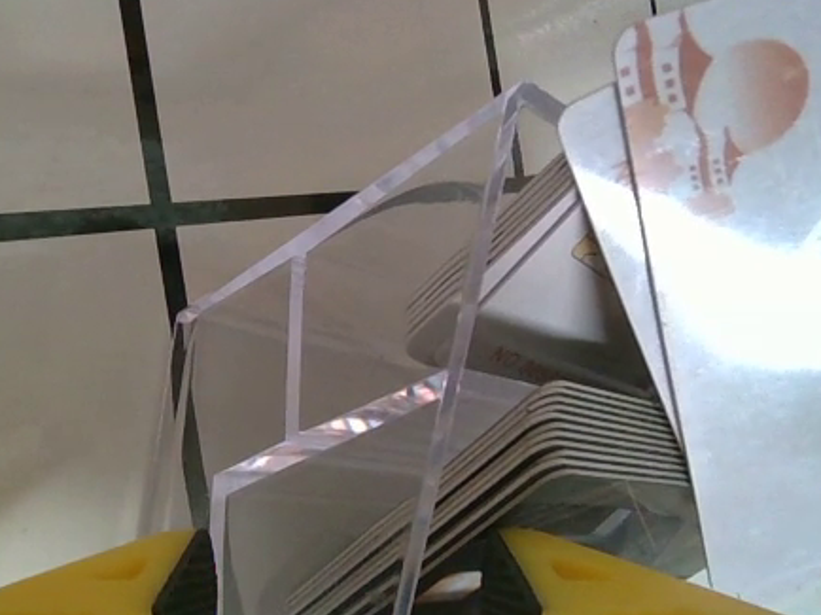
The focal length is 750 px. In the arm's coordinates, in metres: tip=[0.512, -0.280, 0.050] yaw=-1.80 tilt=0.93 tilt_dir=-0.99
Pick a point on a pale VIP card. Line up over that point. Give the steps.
Pale VIP card: at (782, 101)
Going straight down, the gripper lands at: (346, 566)
Gap right in the image ≈ 0.021 m
Gap up in the image ≈ 0.053 m
Image right, in the arm's axes = (cos(yaw), sin(yaw)) = (cos(-1.80), sin(-1.80)) = (-0.227, -0.974)
Image up, in the arm's axes = (-sin(yaw), cos(yaw)) = (0.974, -0.227)
Move = gap right · image right + gap up · image up = 0.021 · (-0.227, -0.974) + 0.053 · (0.974, -0.227) = (0.047, -0.032) m
Goal = tip + move = (0.512, -0.280) + (0.047, -0.032) = (0.559, -0.312) m
Length of the move = √(0.047² + (-0.032)²) = 0.057 m
Lined up to begin with (within 0.02 m)? 0.057 ≥ 0.02, so no
